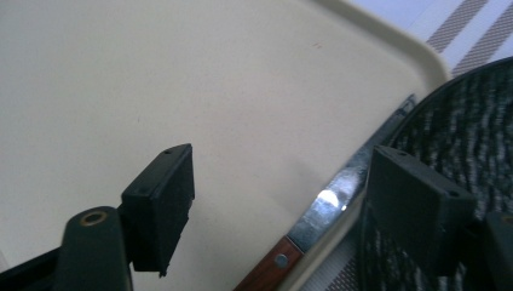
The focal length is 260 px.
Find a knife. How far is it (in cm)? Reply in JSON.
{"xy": [327, 209], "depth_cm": 13.7}
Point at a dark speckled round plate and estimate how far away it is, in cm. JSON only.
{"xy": [455, 132], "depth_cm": 12.5}
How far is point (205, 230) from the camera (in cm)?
14.7
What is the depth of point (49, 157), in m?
0.175
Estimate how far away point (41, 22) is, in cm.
21.6
